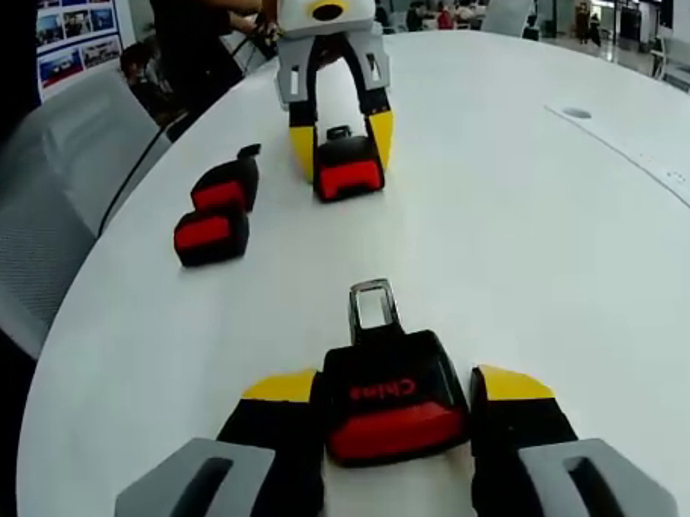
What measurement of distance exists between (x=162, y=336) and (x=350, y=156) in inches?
7.10

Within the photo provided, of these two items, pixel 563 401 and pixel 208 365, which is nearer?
pixel 563 401

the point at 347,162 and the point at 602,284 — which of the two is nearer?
the point at 602,284

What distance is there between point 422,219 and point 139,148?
0.478 metres

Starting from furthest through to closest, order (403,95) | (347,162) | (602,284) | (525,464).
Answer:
(403,95)
(347,162)
(602,284)
(525,464)

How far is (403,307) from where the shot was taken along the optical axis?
155 mm

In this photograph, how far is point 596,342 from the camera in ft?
0.364

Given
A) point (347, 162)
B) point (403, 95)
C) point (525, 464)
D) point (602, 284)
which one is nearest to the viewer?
point (525, 464)

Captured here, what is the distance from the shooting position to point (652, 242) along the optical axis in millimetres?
138

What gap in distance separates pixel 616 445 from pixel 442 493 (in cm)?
7.3

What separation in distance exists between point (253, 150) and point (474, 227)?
0.889 ft

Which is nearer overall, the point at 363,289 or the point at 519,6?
the point at 363,289

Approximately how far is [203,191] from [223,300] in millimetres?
100

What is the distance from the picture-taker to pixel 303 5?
174mm

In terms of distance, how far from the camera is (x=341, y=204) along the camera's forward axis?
235mm

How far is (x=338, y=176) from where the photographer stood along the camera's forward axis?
225 millimetres

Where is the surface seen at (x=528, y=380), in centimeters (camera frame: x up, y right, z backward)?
(-4.2, 5.8, -8.7)

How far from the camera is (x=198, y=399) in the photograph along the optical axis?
0.443ft

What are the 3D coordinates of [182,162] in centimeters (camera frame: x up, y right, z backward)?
(13.0, -23.6, -40.0)

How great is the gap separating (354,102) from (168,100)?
1.732 m

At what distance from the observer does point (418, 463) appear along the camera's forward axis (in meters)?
0.099

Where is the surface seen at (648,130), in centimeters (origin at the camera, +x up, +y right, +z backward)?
(16.3, 39.7, -25.1)

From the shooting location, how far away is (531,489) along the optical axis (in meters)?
0.044
